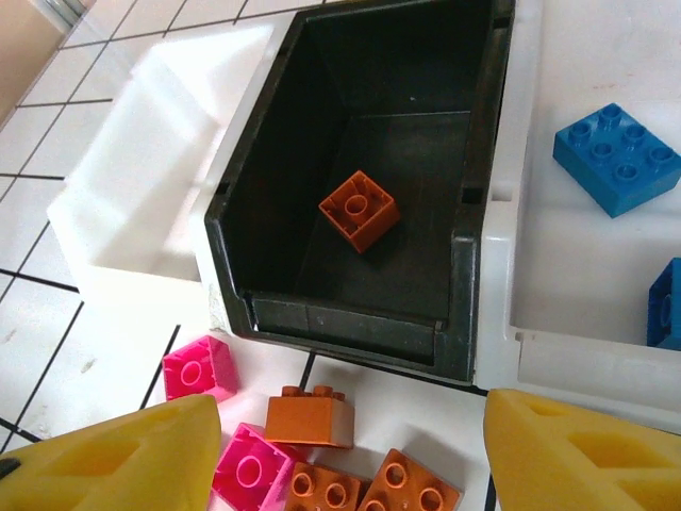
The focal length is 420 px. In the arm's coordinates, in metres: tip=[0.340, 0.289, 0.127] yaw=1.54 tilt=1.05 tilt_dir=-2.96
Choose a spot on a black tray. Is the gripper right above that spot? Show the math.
Black tray: at (351, 325)
Spot straight below the gripper: (439, 462)
Gap right in the picture ≈ -0.025 m
Gap up in the picture ≈ 0.053 m
Picture right, in the arm's axes = (cos(yaw), sin(yaw)) = (cos(1.54), sin(1.54)) = (0.031, 1.000)
Picture up, in the arm's axes = (-sin(yaw), cos(yaw)) = (-1.000, 0.031)
Move = gap right × picture right + gap up × picture up = -0.025 × (0.031, 1.000) + 0.053 × (-1.000, 0.031) = (-0.054, -0.023) m
Target = tip + move = (0.340, 0.289) + (-0.054, -0.023) = (0.286, 0.266) m
Length of the move = √((-0.054)² + (-0.023)²) = 0.059 m
Lined up (within 0.02 m)? 0.059 ≥ 0.02, so no
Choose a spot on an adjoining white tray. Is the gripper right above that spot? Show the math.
Adjoining white tray: at (596, 367)
Spot straight below the gripper: (439, 462)
Gap right in the picture ≈ 0.064 m
Gap up in the picture ≈ 0.023 m
Picture right, in the arm's axes = (cos(yaw), sin(yaw)) = (cos(1.54), sin(1.54)) = (0.031, 1.000)
Picture up, in the arm's axes = (-sin(yaw), cos(yaw)) = (-1.000, 0.031)
Move = gap right × picture right + gap up × picture up = 0.064 × (0.031, 1.000) + 0.023 × (-1.000, 0.031) = (-0.021, 0.065) m
Target = tip + move = (0.340, 0.289) + (-0.021, 0.065) = (0.319, 0.354) m
Length of the move = √((-0.021)² + 0.065²) = 0.068 m
Lined up (within 0.02 m)? 0.068 ≥ 0.02, so no
